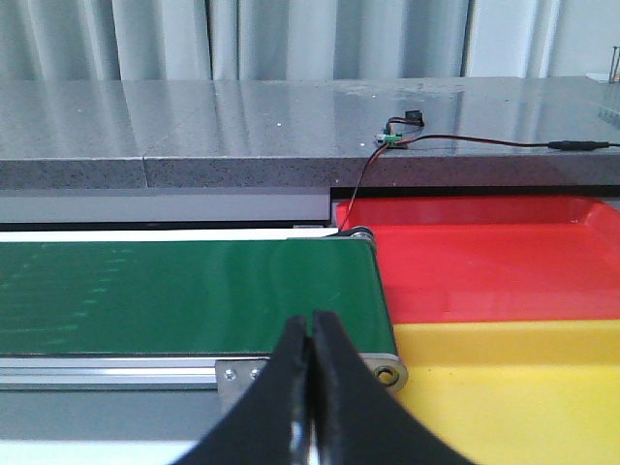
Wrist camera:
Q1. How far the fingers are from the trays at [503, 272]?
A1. 16.9 inches.

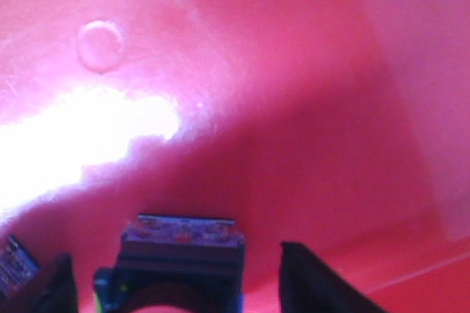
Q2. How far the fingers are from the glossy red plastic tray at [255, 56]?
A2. 3.0 inches.

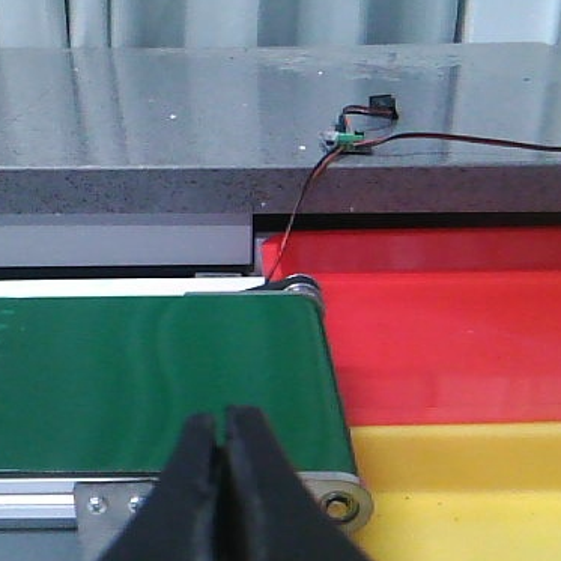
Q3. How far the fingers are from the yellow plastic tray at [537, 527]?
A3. 11.3 inches.

